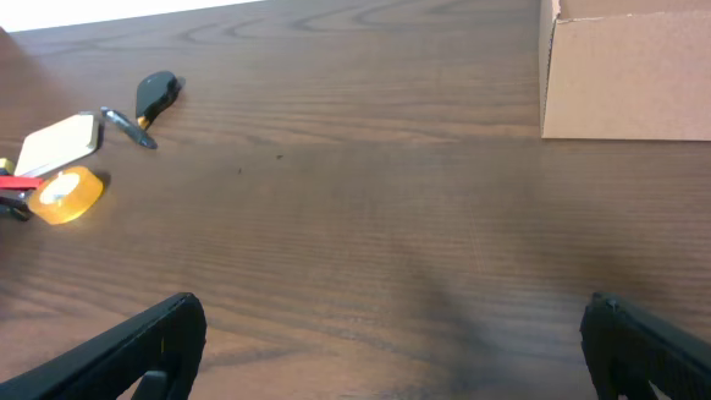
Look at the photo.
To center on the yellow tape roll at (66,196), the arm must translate left.
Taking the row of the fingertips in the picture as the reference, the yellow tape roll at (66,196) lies above it.
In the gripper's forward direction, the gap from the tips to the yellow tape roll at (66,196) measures 0.238 m.
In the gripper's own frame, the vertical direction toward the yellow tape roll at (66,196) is down.
